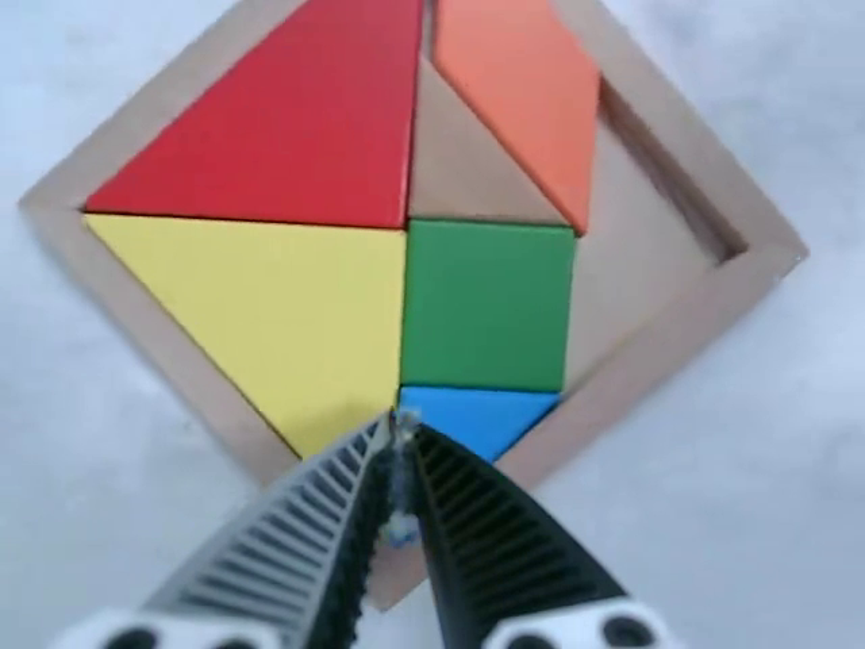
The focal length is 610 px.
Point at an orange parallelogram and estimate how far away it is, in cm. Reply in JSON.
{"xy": [519, 80], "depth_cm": 11.8}
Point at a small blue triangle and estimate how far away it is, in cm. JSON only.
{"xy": [476, 413], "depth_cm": 12.1}
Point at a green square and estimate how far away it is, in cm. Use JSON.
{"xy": [487, 303], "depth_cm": 11.9}
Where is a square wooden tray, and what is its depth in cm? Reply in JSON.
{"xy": [648, 356], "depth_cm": 12.5}
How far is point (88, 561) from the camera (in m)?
0.135
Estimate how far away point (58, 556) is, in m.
0.135
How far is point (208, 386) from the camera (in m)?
0.123
